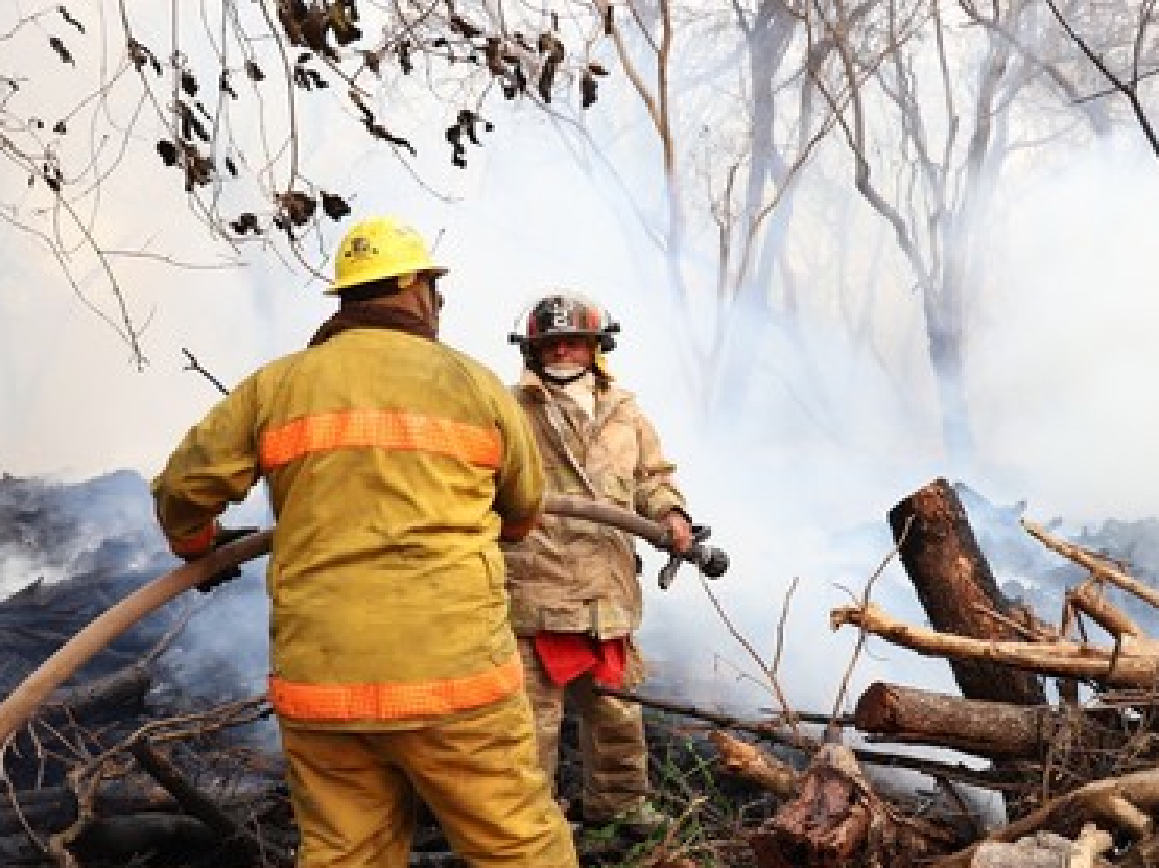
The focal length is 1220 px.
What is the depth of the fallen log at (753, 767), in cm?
347.2
